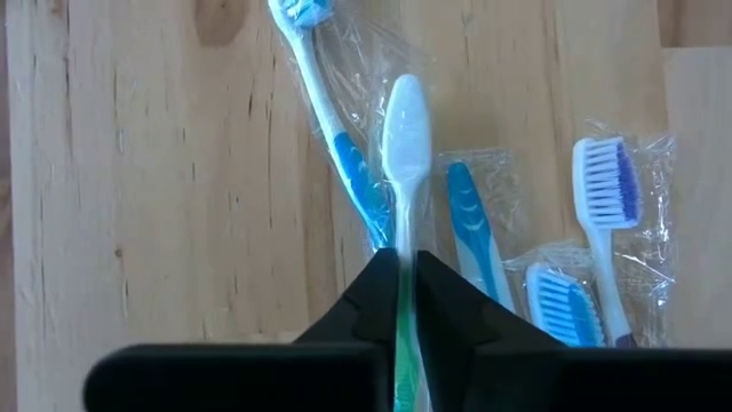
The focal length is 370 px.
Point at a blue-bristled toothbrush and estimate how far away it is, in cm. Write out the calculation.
Location: (563, 309)
Opposite edges: (527, 286), (602, 330)
Size in pixels = √((602 − 527)² + (330 − 286)²) = 87 px
Physical size ≈ 2.6 cm
Distance from the camera = focal length × physical size ÷ size in pixels = 370 × 2.6 ÷ 87 = 11.1 cm
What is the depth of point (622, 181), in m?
0.12
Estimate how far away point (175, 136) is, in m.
0.12
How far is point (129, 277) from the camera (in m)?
0.11
